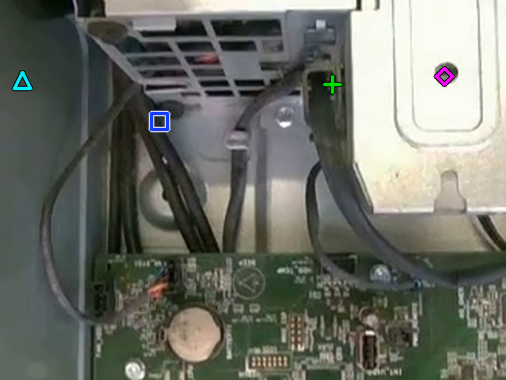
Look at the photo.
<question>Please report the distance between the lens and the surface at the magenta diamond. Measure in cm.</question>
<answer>Close to 15.7 cm.</answer>
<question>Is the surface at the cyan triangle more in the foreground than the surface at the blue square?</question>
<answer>Yes</answer>
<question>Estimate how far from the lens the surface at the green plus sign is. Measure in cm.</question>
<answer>It's 18.0 cm away.</answer>
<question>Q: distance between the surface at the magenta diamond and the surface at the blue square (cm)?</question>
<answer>Estimated: 12.8 cm.</answer>
